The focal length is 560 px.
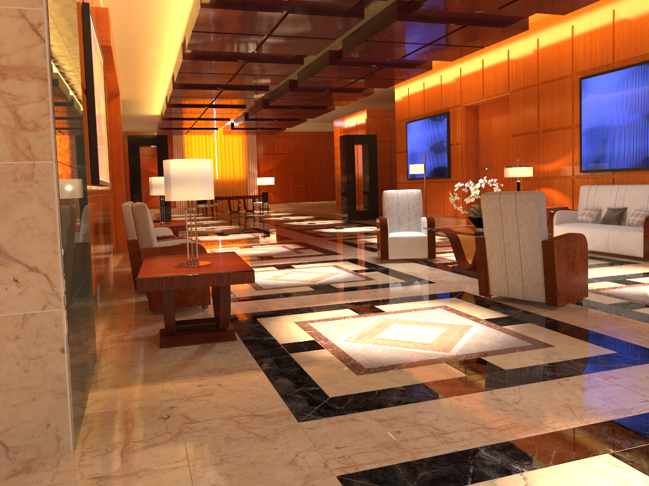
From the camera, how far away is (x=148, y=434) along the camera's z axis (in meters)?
2.46

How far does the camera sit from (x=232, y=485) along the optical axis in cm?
202

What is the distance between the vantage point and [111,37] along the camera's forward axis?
22.3 ft

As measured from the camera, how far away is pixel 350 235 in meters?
11.8

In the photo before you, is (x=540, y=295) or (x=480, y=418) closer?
(x=480, y=418)

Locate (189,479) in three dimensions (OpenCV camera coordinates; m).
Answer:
(-0.50, 0.95, 2.06)

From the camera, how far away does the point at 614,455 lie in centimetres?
214

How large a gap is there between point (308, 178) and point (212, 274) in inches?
964

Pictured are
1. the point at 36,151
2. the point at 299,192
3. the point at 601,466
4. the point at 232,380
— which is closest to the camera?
the point at 601,466

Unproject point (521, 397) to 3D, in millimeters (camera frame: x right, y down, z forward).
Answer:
(962, 865, 2737)

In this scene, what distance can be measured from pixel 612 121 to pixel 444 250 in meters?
3.01

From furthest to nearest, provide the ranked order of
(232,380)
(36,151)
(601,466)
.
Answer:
(232,380) > (36,151) > (601,466)

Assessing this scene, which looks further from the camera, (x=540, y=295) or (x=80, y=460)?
(x=540, y=295)

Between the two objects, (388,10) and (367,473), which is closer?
(367,473)

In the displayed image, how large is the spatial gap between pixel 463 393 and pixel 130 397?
67.2 inches

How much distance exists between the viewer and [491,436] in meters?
2.34

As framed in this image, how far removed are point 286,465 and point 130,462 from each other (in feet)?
2.03

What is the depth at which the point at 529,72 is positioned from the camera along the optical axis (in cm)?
974

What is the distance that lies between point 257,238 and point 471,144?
493 cm

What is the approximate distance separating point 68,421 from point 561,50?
29.5 feet

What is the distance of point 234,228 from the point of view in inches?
579

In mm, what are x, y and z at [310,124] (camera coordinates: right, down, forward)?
(-676, -4746, 27840)

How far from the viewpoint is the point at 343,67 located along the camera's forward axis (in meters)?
10.6
